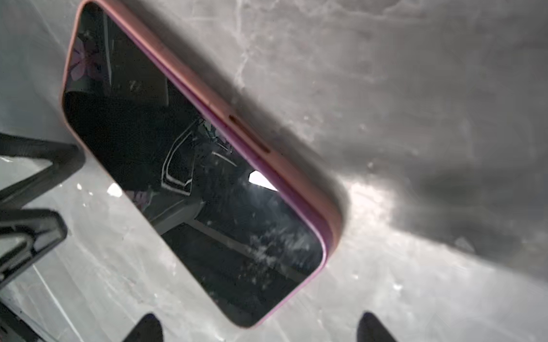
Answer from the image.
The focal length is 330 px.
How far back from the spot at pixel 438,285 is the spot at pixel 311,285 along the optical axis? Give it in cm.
2.6 centimetres.
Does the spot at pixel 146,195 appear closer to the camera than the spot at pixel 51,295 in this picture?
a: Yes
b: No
a
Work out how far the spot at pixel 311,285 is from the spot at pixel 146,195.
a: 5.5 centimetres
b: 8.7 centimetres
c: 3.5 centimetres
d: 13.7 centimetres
b
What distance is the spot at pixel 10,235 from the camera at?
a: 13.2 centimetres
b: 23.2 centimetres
a
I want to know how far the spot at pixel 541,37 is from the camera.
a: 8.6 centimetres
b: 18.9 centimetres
a
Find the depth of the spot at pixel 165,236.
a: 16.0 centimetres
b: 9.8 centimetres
a
